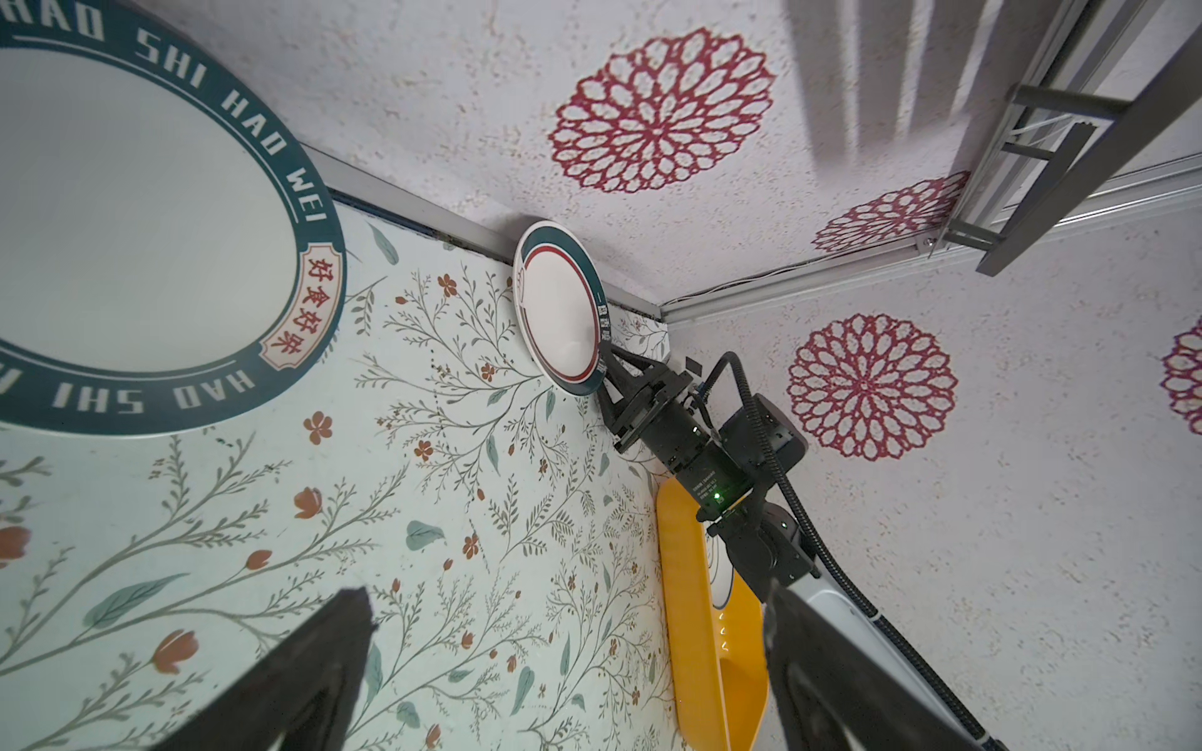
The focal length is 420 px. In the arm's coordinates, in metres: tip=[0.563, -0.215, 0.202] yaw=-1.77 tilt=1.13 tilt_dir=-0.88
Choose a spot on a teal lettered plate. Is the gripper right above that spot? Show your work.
Teal lettered plate: pixel (130, 227)
Spot straight below the gripper: (235, 563)
Gap right in the image ≈ -0.071 m
Gap up in the image ≈ 0.140 m
Image right, in the arm's axes = (cos(yaw), sin(yaw)) = (cos(-1.77), sin(-1.77)) = (-0.198, -0.980)
Image up, in the arm's axes = (-sin(yaw), cos(yaw)) = (0.980, -0.198)
Move = gap right * image right + gap up * image up = -0.071 * (-0.198, -0.980) + 0.140 * (0.980, -0.198) = (0.151, 0.042) m
New position = tip + move = (0.563, -0.215) + (0.151, 0.042) = (0.714, -0.173) m
Length of the move = sqrt(0.151^2 + 0.042^2) = 0.157 m
Lined up (within 0.02 m)? 0.157 >= 0.02, so no
